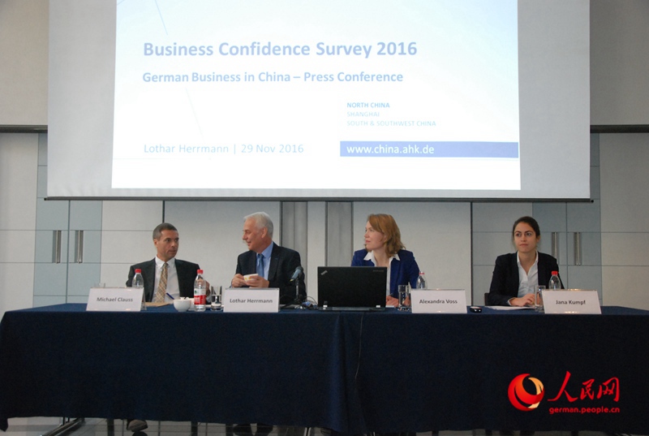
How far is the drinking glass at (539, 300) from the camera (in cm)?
371.0
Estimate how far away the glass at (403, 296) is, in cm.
372.0
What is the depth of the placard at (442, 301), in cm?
361.4
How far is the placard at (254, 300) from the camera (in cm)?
362.4
